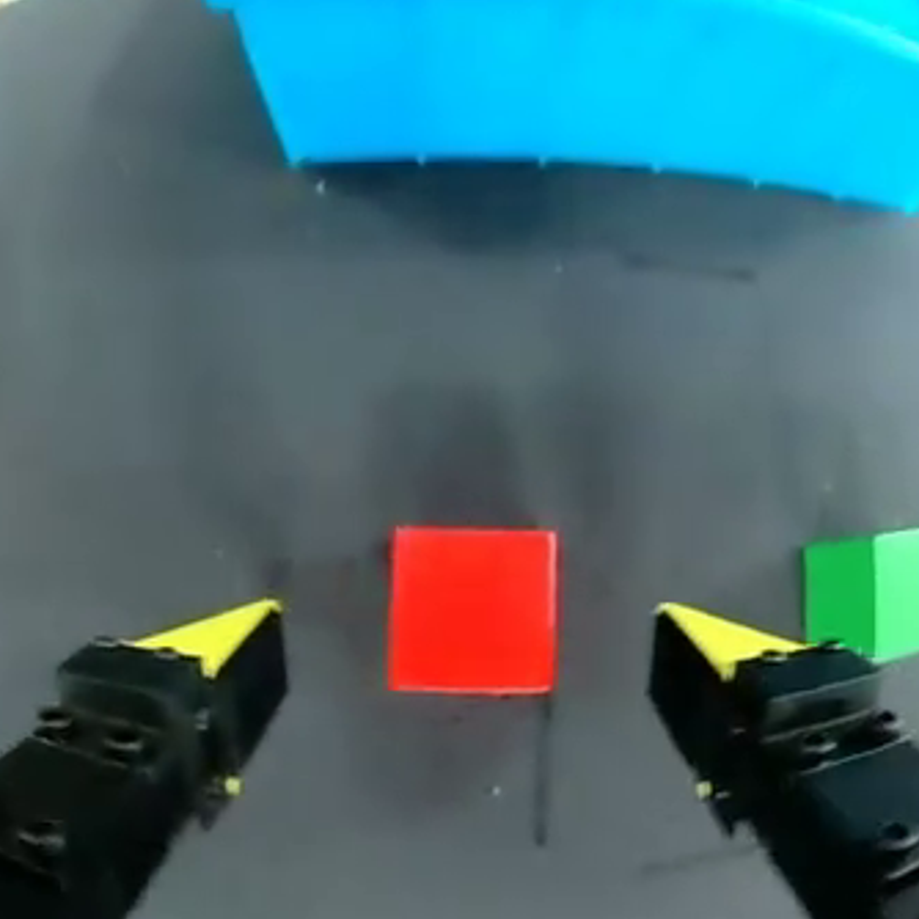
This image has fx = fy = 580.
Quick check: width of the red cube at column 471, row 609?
Just about 3 cm.

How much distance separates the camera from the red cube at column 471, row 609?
I'd say 10 cm.

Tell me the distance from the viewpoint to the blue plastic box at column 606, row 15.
Approximately 10 cm.

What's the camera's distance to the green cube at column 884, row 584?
Looks like 10 cm.

